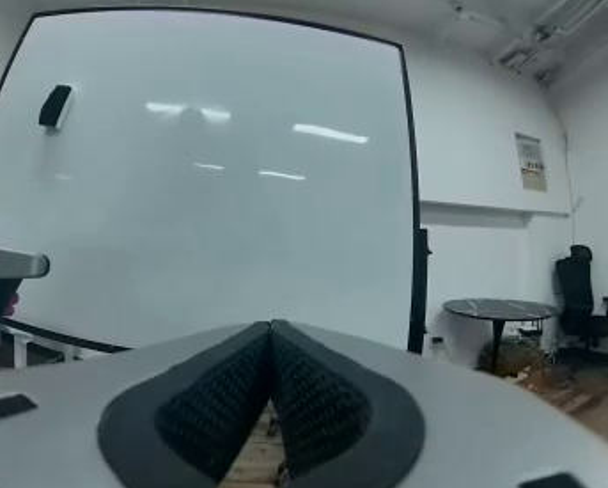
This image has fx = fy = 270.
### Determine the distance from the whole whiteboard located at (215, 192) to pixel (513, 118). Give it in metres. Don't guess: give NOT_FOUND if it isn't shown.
3.19 metres

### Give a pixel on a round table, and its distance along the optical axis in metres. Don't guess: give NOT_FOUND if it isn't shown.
(488, 311), 1.74 metres

